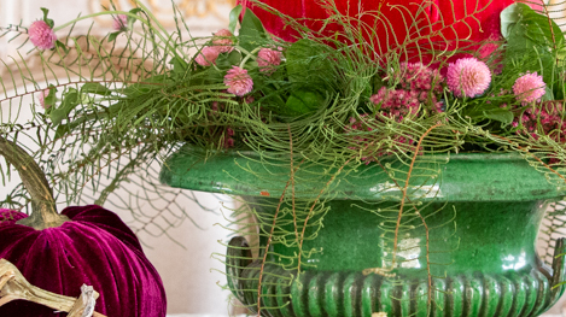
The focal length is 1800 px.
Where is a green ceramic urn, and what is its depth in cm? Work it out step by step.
Location: (387, 256)
Opposite edges: (162, 180), (562, 288)
Size in the image = √((562 - 162)² + (288 - 180)²) = 414 px
True size ≈ 25.3 cm
Distance from the camera = focal length × true size / size in the image = 1800 × 25.3 / 414 = 110.0 cm
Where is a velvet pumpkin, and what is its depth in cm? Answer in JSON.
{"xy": [36, 260], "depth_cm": 106.5}
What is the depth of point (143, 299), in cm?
110.1
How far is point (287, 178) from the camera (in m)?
1.040
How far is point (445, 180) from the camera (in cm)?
103.5
